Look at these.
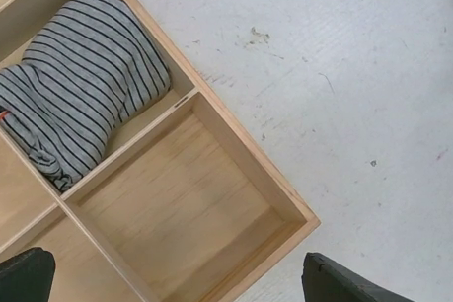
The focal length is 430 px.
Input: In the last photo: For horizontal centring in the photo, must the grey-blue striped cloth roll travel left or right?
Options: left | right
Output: right
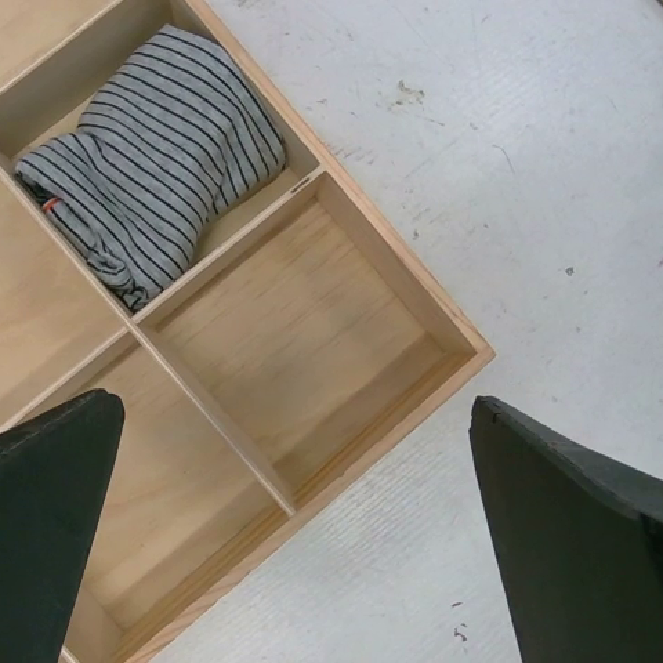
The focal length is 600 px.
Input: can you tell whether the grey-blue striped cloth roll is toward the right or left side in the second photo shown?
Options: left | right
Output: left
